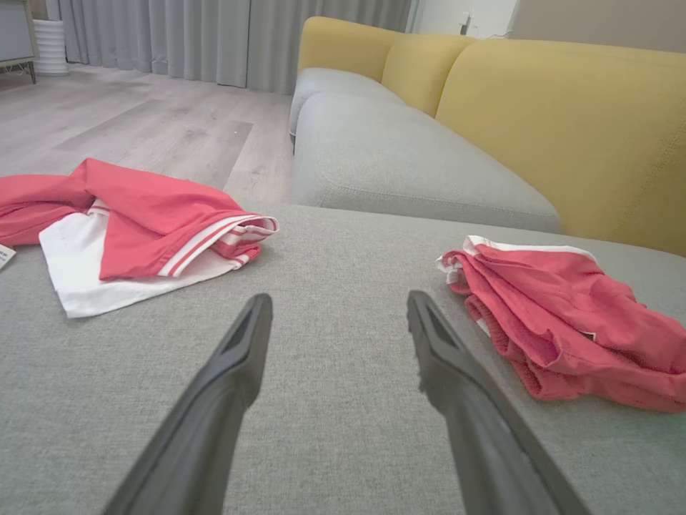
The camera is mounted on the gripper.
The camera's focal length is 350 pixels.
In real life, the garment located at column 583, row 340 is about 19.1 centimeters long.
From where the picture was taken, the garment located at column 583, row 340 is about 22.1 centimeters away.
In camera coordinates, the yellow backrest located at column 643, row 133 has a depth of 64.1 centimeters.
